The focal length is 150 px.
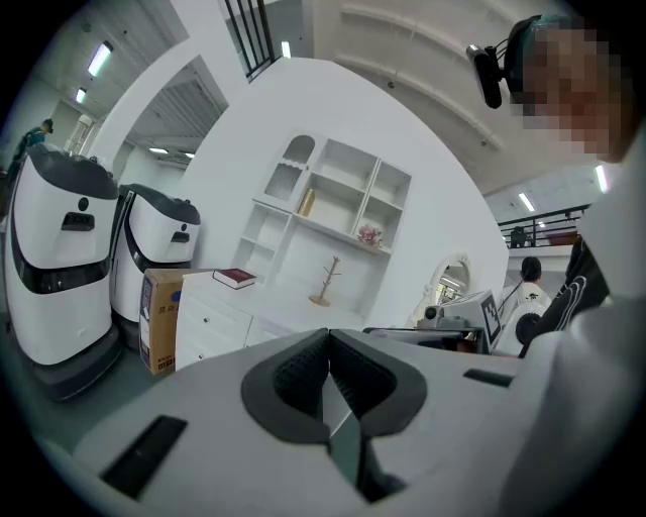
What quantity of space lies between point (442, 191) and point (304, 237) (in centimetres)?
147.6

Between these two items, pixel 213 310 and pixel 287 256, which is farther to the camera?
pixel 287 256

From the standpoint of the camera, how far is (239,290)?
0.723 m

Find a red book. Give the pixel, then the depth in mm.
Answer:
(233, 277), 739 mm

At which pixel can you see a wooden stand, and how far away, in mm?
(319,299), 1077 mm

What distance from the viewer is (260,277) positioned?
1.123 m

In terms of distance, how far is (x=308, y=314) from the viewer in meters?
0.798

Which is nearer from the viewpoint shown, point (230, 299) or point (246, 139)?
point (230, 299)

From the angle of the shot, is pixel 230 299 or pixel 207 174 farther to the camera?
pixel 207 174

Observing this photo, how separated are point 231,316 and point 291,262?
678 millimetres

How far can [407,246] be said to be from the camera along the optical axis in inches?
48.93

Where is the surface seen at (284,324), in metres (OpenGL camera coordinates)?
(-0.167, -0.279, -0.580)

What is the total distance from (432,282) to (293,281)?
4.152ft

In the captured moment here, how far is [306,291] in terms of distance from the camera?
119.4 cm

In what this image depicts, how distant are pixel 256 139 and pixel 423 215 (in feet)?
5.748

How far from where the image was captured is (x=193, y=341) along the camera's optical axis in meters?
0.543

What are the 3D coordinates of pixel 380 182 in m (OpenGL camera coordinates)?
(0.483, 0.652, -1.220)

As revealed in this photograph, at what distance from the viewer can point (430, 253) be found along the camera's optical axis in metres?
1.257

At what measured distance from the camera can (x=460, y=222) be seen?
4.202 ft
